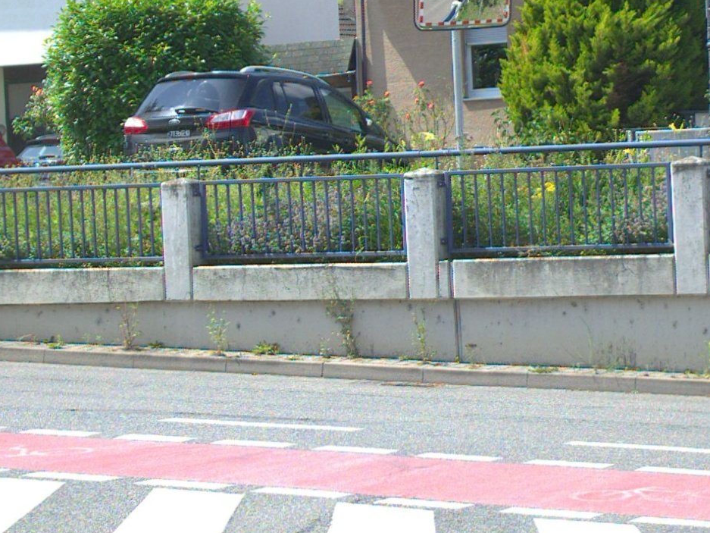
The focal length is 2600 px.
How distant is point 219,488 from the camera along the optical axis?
14066 millimetres

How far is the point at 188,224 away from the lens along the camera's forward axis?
2493cm

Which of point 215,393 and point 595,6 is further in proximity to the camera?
point 595,6

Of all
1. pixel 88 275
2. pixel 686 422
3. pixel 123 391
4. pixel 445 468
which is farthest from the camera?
pixel 88 275

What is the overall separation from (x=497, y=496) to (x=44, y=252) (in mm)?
12465

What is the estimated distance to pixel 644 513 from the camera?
13.6 m

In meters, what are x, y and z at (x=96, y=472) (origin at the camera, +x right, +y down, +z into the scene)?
(-1.46, 1.16, 14.71)

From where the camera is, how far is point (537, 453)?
16.7 meters

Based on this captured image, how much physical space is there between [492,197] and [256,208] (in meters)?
2.84

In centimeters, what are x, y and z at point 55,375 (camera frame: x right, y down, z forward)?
(-265, 96, 2298)

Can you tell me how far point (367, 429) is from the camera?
18.0m

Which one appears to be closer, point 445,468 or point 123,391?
point 445,468

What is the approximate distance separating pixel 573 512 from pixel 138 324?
12239 mm

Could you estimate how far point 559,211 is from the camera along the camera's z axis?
23784mm

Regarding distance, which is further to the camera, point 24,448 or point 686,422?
point 686,422

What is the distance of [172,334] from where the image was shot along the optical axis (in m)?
25.2

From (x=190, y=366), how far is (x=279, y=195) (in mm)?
2025

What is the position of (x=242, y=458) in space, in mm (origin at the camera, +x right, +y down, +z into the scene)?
(-688, 1160, 15820)

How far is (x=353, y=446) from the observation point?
16.6 meters

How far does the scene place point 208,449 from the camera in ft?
53.4

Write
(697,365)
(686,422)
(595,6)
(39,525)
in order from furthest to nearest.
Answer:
1. (595,6)
2. (697,365)
3. (686,422)
4. (39,525)

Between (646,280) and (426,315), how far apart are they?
7.18ft

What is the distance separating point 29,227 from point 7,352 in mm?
1616
